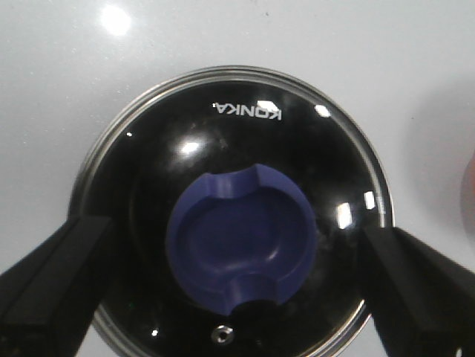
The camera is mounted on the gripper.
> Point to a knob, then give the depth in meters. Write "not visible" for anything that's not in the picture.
237,245, 0.148 m
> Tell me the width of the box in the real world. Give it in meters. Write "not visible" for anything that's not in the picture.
not visible
